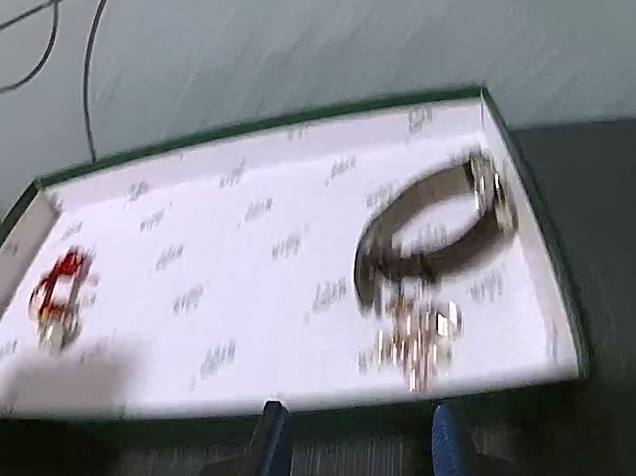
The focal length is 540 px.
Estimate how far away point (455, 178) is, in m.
0.27
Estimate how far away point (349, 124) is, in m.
0.33
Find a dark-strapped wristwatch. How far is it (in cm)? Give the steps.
Location: (379, 262)
Edges: (354, 268), (507, 189)
Size in pixels = sqrt((507 - 354)^2 + (268 - 189)^2) = 172 px
Real size ≈ 7.8 cm
Depth = focal length * real size / size in pixels = 540 * 7.8 / 172 = 24.5 cm
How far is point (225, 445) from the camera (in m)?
0.20
